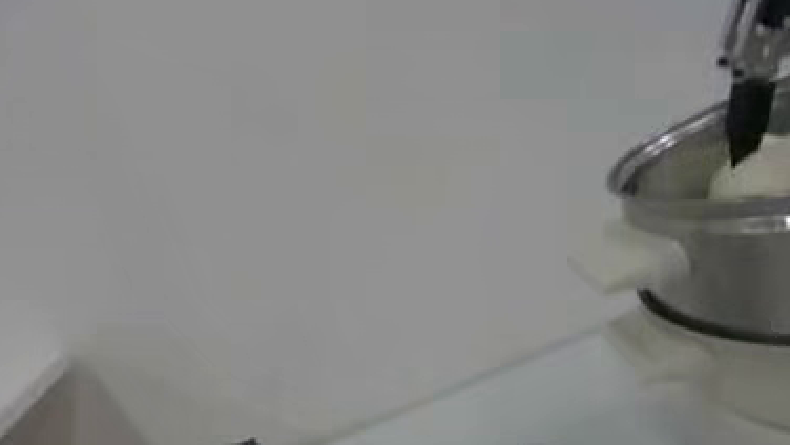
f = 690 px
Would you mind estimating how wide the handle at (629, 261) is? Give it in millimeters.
61 mm
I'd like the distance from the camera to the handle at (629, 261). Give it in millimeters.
373 mm
